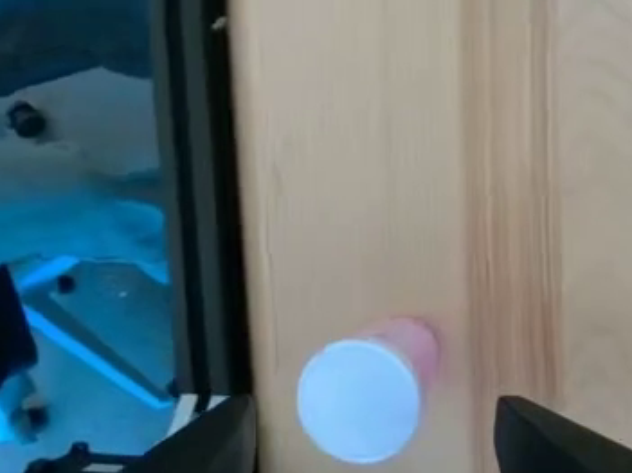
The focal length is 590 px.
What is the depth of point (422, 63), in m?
0.168
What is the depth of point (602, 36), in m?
0.153
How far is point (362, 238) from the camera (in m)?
0.181
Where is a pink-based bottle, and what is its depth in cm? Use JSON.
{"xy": [364, 391], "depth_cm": 12.1}
